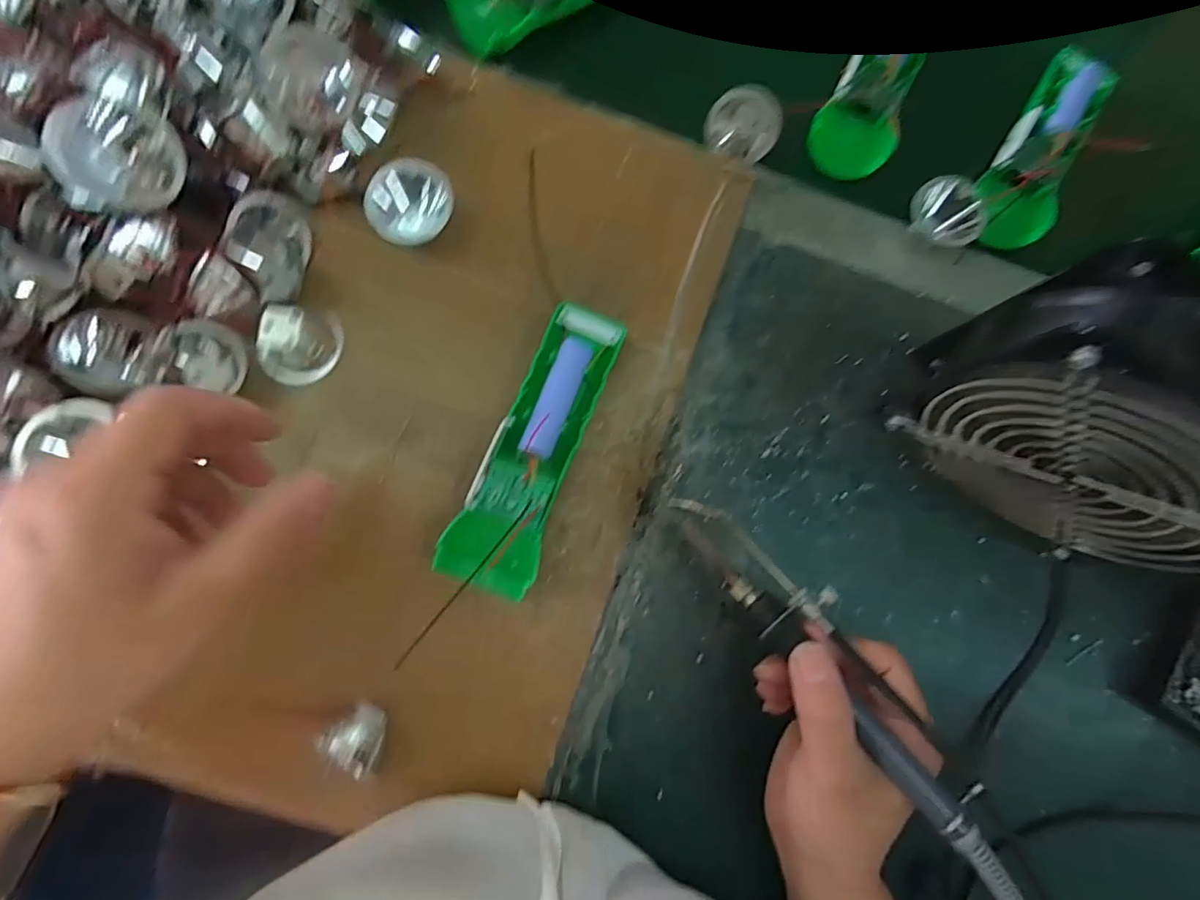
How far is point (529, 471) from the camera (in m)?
0.289
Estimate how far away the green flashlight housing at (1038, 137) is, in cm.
35.6
